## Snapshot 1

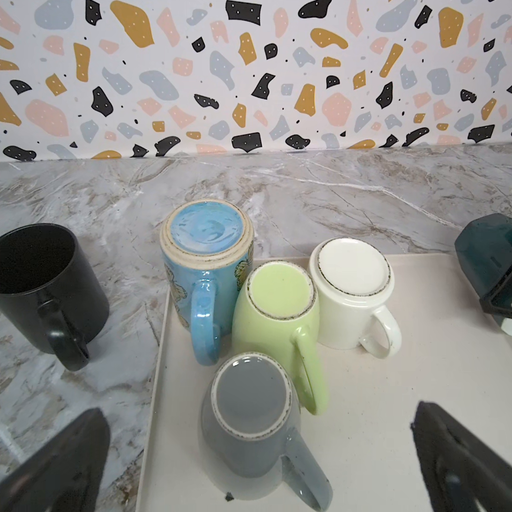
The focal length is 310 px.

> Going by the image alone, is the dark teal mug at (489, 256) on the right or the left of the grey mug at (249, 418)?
Right.
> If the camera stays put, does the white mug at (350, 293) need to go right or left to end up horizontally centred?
Left.
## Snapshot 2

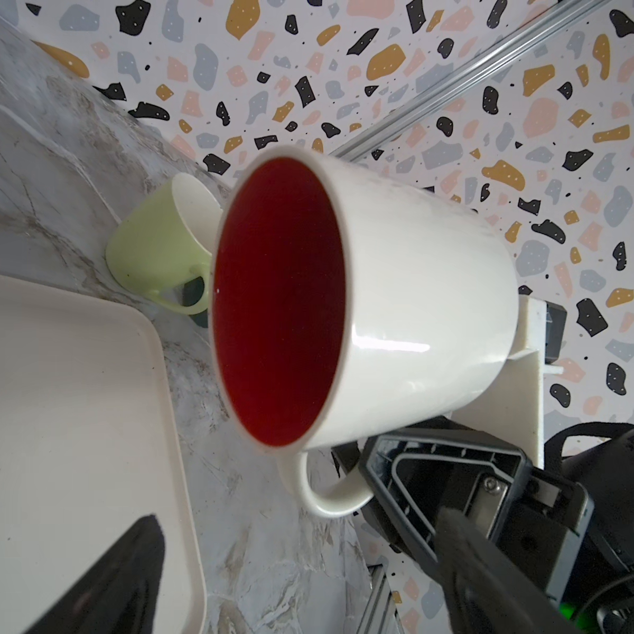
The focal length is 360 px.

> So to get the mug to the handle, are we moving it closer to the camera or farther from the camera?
Closer.
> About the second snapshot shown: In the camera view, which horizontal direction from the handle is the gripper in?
Left.
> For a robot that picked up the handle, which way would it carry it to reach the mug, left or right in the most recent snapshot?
Left.
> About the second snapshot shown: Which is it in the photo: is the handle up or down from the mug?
Down.
